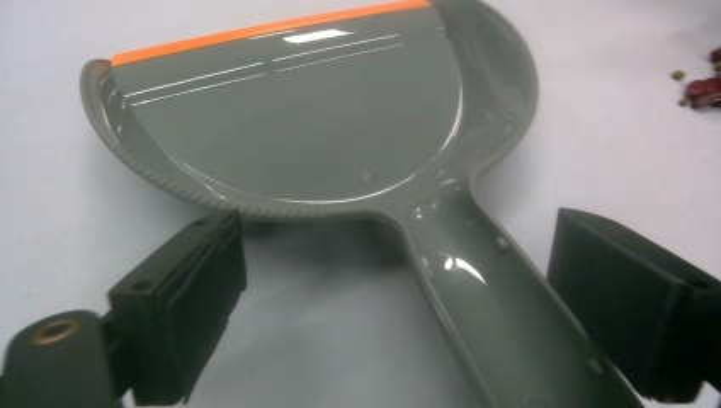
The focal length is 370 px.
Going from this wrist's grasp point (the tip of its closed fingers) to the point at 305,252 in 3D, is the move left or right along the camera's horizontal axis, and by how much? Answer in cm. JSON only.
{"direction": "left", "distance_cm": 3.0}

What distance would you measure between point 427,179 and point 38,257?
14.5 cm

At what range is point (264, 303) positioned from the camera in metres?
0.123

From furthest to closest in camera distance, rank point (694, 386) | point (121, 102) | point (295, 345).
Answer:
1. point (121, 102)
2. point (295, 345)
3. point (694, 386)

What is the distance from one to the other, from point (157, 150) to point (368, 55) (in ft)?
0.367

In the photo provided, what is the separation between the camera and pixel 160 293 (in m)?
0.059

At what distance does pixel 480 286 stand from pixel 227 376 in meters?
0.079

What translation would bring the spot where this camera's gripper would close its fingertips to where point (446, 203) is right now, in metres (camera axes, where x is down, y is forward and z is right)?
(-0.008, -0.007, 0.015)

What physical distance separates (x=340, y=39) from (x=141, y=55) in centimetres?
9.9

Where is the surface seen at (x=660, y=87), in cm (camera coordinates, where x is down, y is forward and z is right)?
(-6.2, 19.4, 15.9)

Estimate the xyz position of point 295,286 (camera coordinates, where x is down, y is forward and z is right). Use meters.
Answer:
(0.028, 0.126, -0.022)

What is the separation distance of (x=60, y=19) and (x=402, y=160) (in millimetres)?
207

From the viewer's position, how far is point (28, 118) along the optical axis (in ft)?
0.533

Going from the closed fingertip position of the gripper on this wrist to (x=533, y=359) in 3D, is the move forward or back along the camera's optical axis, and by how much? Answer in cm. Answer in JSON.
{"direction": "back", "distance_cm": 4.0}

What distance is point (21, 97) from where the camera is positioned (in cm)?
16.9

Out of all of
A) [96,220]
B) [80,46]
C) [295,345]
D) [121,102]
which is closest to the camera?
[295,345]

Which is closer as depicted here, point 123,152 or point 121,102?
point 123,152

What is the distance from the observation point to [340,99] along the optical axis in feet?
0.575

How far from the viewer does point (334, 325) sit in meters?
0.119

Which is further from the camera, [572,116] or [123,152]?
[572,116]

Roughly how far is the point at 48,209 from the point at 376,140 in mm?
131

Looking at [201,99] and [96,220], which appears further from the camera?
[201,99]

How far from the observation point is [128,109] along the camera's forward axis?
162mm

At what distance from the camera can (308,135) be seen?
0.532 feet

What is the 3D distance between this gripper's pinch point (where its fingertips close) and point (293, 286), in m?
0.040

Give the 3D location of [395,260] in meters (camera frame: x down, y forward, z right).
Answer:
(0.020, 0.133, 0.012)

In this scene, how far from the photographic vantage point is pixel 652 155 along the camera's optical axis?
0.167 metres
